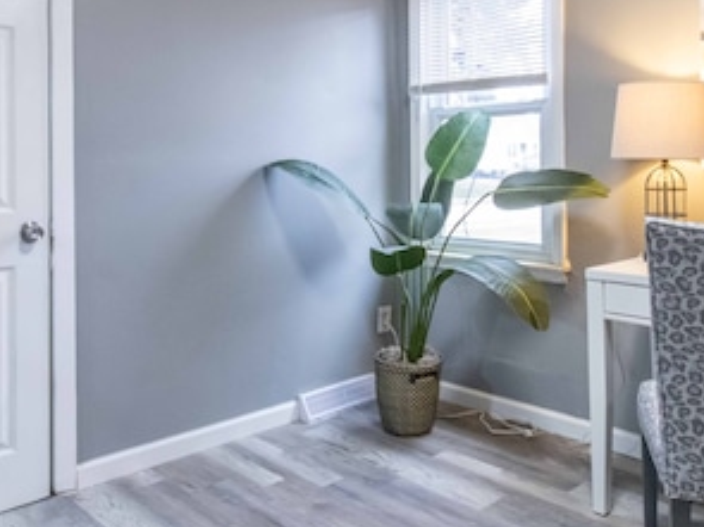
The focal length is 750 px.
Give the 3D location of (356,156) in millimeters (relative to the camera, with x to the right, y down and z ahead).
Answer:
(21, -513, 3526)

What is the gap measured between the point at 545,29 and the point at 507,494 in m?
1.84

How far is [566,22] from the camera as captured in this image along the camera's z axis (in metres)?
2.98

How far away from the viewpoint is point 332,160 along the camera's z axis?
135 inches

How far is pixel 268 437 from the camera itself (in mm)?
3142

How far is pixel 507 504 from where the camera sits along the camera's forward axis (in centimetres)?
253

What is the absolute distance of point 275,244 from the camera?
3207 mm

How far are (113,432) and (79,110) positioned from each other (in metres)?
1.16

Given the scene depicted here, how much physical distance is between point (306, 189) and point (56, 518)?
5.35ft

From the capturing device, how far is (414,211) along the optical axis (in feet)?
10.2

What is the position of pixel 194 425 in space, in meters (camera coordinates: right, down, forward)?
(-0.63, 0.64, 2.99)

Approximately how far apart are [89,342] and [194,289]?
1.50ft

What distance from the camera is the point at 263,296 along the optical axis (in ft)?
10.5

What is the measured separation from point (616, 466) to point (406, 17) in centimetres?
219

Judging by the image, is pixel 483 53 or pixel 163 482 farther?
pixel 483 53

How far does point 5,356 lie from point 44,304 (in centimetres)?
20

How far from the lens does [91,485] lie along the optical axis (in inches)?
105

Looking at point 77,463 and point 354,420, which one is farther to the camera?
point 354,420

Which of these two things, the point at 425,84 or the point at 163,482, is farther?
the point at 425,84

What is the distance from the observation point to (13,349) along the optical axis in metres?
2.47

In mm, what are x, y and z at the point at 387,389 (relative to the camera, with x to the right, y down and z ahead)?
(147, 521, 3139)
